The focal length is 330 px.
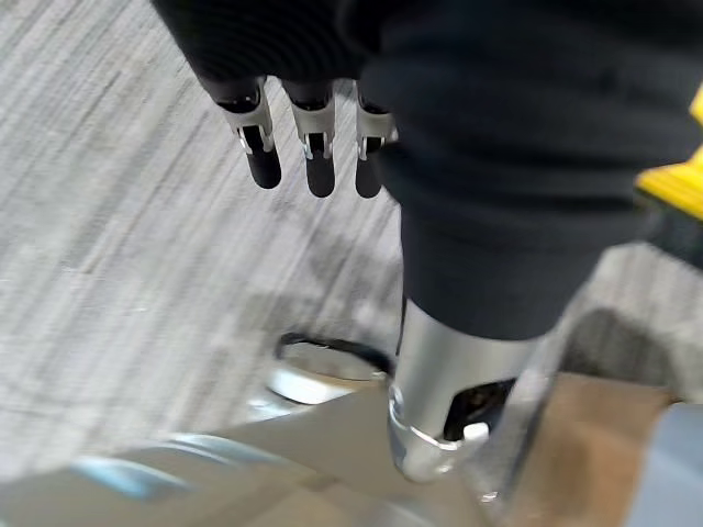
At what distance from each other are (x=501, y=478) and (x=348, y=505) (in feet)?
1.48

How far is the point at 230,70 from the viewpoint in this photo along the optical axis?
0.09 meters

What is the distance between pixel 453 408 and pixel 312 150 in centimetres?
13.5

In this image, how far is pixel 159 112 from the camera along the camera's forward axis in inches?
23.21

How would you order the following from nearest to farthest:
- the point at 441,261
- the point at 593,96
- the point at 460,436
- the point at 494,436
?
the point at 593,96 → the point at 441,261 → the point at 460,436 → the point at 494,436

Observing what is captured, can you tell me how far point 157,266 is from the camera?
1.771ft

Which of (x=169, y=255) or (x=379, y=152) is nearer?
(x=379, y=152)

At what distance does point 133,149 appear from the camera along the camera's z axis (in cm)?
57.4

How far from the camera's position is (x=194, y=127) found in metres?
0.59

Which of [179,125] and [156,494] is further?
[179,125]

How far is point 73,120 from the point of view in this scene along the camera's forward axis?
0.58m

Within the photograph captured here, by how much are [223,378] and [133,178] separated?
0.37 metres

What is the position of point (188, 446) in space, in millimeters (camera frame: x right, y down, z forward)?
(-89, 90, 173)

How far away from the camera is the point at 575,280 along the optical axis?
67mm

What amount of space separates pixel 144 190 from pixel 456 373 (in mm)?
636

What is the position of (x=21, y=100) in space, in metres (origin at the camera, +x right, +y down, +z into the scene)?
(-0.595, -0.302, 0.577)

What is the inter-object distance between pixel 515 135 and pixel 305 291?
1.649 ft

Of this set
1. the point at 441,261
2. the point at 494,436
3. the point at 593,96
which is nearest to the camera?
the point at 593,96

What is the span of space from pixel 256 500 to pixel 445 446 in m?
0.09

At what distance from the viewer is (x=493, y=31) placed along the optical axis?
0.150ft

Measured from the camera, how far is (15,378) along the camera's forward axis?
19.42 inches

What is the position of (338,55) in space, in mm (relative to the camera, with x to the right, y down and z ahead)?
(-5, -45, 70)

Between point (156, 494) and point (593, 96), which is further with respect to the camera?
point (156, 494)
